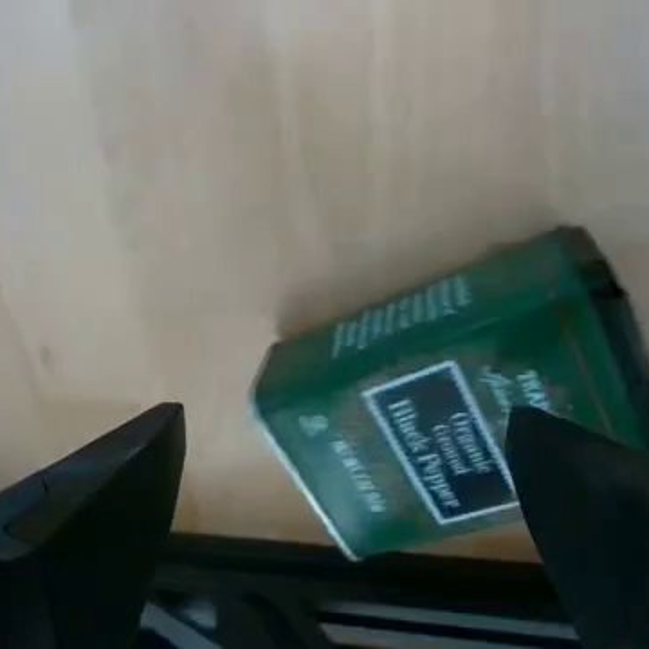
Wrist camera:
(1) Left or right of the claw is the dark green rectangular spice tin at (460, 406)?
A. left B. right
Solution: B
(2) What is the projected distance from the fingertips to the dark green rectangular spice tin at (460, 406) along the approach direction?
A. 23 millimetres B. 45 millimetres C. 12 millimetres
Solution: C
